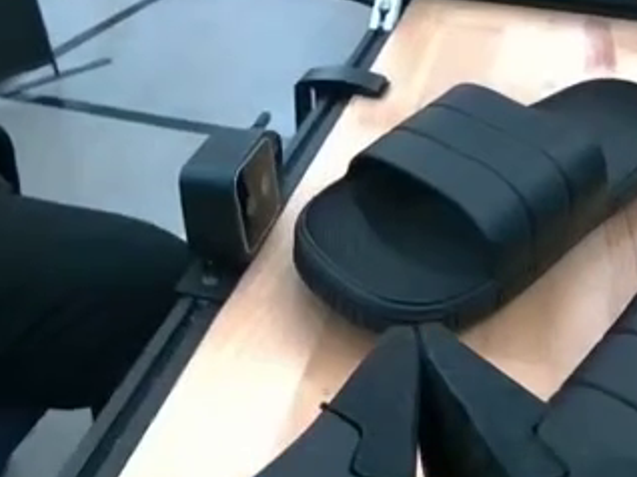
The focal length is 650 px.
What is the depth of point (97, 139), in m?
1.971
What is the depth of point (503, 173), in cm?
27.0
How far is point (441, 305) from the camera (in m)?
0.254
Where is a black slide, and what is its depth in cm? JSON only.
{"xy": [463, 201], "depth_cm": 26.1}
